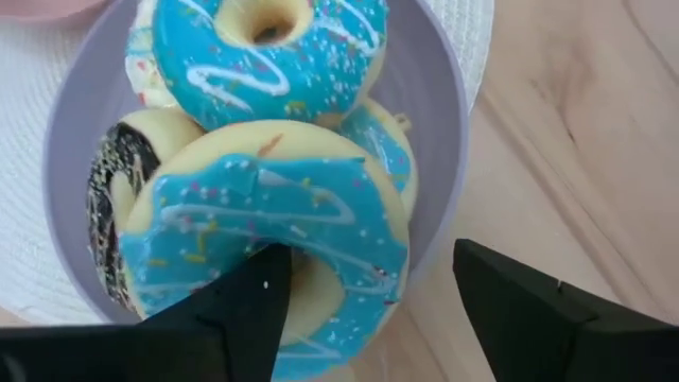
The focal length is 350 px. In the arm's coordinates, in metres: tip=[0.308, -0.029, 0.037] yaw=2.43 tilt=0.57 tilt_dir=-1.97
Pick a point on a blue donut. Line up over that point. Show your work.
Blue donut: at (293, 80)
Where the gripper would land: (373, 252)
Offset right in the picture ≈ -0.022 m
Offset up in the picture ≈ 0.050 m
Picture right, in the arm's axes = (cos(yaw), sin(yaw)) = (cos(2.43), sin(2.43)) = (-0.757, 0.653)
Picture up, in the arm's axes = (-sin(yaw), cos(yaw)) = (-0.653, -0.757)
Move = offset right · picture right + offset up · picture up = -0.022 · (-0.757, 0.653) + 0.050 · (-0.653, -0.757) = (-0.016, -0.052) m
New position = tip + move = (0.308, -0.029) + (-0.016, -0.052) = (0.292, -0.081) m
Distance to move = √((-0.016)² + (-0.052)²) = 0.054 m
Lined up before the move (within 0.02 m)? 0.054 ≥ 0.02, so no
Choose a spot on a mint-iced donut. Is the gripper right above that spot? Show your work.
Mint-iced donut: at (272, 180)
Where the gripper would land: (373, 252)
Offset right in the picture ≈ -0.020 m
Offset up in the picture ≈ 0.016 m
Picture right, in the arm's axes = (cos(yaw), sin(yaw)) = (cos(2.43), sin(2.43)) = (-0.757, 0.653)
Picture up, in the arm's axes = (-sin(yaw), cos(yaw)) = (-0.653, -0.757)
Move = offset right · picture right + offset up · picture up = -0.020 · (-0.757, 0.653) + 0.016 · (-0.653, -0.757) = (0.005, -0.025) m
New position = tip + move = (0.308, -0.029) + (0.005, -0.025) = (0.313, -0.054) m
Distance to move = √(0.005² + (-0.025)²) = 0.025 m
Lined up (within 0.02 m)? 0.025 ≥ 0.02, so no
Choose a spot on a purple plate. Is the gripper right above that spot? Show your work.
Purple plate: at (418, 90)
Where the gripper would land: (373, 252)
Offset right in the picture ≈ 0.017 m
Offset up in the picture ≈ 0.069 m
Picture right, in the arm's axes = (cos(yaw), sin(yaw)) = (cos(2.43), sin(2.43)) = (-0.757, 0.653)
Picture up, in the arm's axes = (-sin(yaw), cos(yaw)) = (-0.653, -0.757)
Move = offset right · picture right + offset up · picture up = 0.017 · (-0.757, 0.653) + 0.069 · (-0.653, -0.757) = (-0.058, -0.041) m
New position = tip + move = (0.308, -0.029) + (-0.058, -0.041) = (0.250, -0.070) m
Distance to move = √((-0.058)² + (-0.041)²) = 0.071 m
Lined up (within 0.02 m)? 0.071 ≥ 0.02, so no
